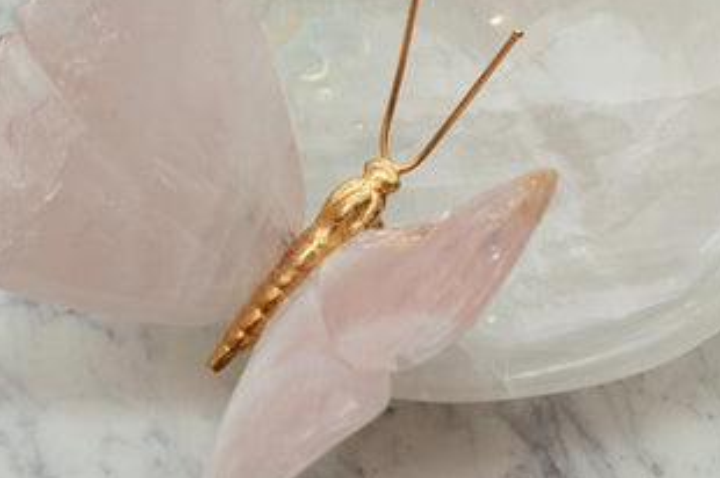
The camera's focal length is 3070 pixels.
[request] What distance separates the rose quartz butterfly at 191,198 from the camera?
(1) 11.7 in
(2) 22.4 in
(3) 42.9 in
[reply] 2
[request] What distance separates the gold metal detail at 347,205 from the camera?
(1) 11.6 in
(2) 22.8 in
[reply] 2
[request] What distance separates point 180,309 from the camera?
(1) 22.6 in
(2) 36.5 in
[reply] 1
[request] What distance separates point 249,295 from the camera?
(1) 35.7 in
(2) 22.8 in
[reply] 2
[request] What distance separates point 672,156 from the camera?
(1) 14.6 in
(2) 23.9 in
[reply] 2
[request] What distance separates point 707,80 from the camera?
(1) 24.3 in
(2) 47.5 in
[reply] 1
